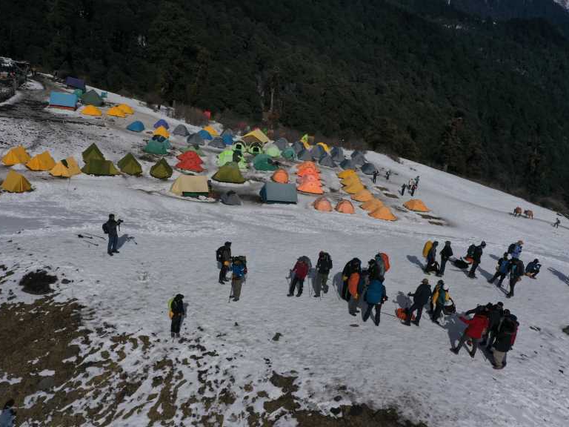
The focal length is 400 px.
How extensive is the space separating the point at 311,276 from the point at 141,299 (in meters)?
7.14

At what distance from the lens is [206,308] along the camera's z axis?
14.0 metres

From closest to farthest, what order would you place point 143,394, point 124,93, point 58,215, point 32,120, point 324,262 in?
1. point 143,394
2. point 324,262
3. point 58,215
4. point 32,120
5. point 124,93

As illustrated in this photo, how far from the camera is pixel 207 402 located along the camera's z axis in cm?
1033

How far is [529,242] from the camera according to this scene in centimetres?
3087

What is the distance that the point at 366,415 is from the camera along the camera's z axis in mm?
9905

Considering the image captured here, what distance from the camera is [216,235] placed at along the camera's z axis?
2250 centimetres

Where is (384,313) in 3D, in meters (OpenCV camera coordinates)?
(3.65, 3.68, 15.09)

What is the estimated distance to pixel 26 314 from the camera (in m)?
12.9

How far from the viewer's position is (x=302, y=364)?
11.6 meters

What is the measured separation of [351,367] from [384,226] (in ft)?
62.3

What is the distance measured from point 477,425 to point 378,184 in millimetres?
34134

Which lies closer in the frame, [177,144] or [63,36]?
[177,144]

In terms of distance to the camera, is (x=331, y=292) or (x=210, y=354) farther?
(x=331, y=292)

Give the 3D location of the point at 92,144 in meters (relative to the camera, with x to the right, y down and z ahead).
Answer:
(-17.15, -6.18, 34.71)

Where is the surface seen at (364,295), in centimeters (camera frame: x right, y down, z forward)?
(270, 278, 1390)

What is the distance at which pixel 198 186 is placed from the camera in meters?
29.9

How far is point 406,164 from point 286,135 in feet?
58.8

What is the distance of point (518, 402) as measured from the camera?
11.2m

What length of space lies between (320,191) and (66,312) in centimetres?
2542

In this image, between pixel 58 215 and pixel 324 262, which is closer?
pixel 324 262

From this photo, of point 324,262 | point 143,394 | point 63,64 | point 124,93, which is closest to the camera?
point 143,394

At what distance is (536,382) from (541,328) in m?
4.31
